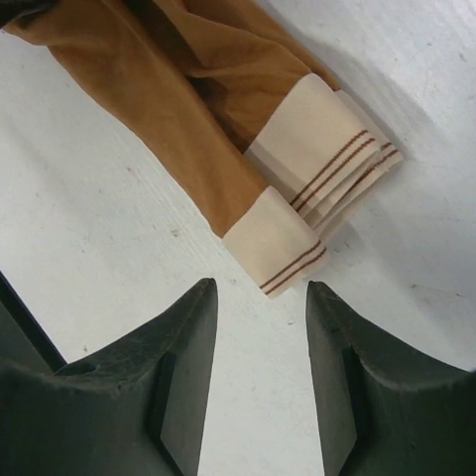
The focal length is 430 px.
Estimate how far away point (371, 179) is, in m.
0.16
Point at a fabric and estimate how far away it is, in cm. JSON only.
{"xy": [276, 153], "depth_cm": 17.3}
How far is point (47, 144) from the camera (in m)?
0.27
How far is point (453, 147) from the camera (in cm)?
15.9
